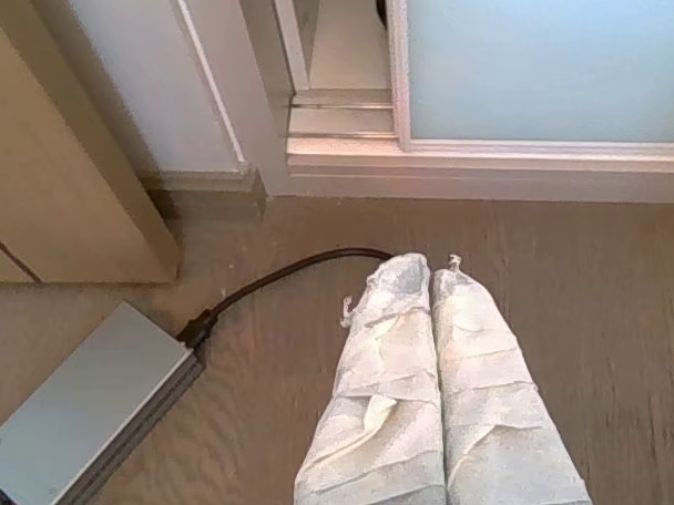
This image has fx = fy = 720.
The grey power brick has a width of 11.4 cm.
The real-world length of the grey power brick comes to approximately 21.9 cm.
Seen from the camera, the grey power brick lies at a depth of 71.4 cm.
